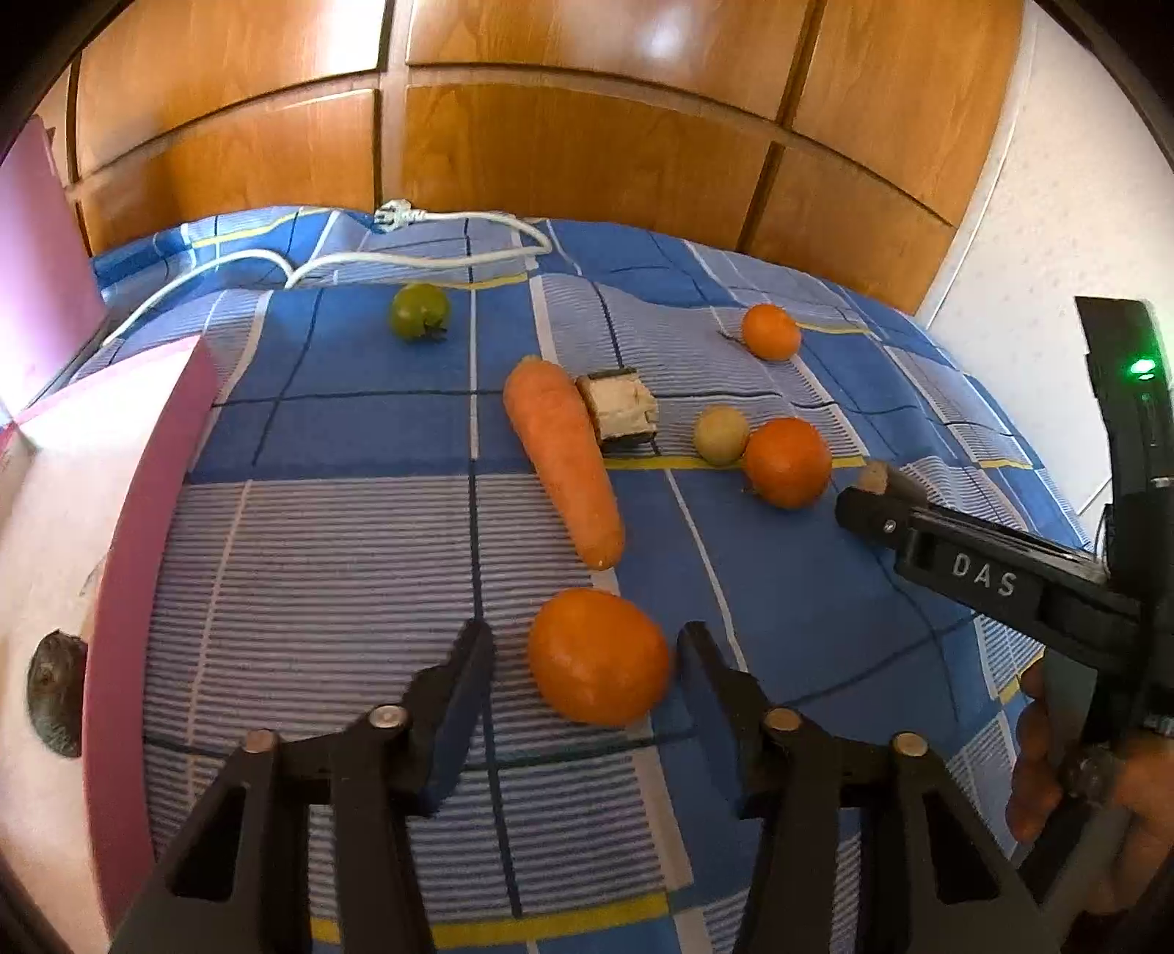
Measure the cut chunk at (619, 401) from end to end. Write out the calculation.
Physical size ≈ 3.0 cm
Endpoints: (607, 370), (634, 440)
Size in the image = √((634 − 607)² + (440 − 370)²) = 75 px
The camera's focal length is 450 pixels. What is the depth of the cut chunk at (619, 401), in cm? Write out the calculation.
Depth = focal length × physical size ÷ size in the image = 450 × 3.0 ÷ 75 = 18.0 cm
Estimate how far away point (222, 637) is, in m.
0.104
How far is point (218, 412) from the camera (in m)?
0.161
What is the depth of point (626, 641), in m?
0.106
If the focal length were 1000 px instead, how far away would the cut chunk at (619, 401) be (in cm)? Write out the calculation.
Depth = focal length × physical size ÷ size in the image = 1000 × 3.0 ÷ 75 = 40.0 cm
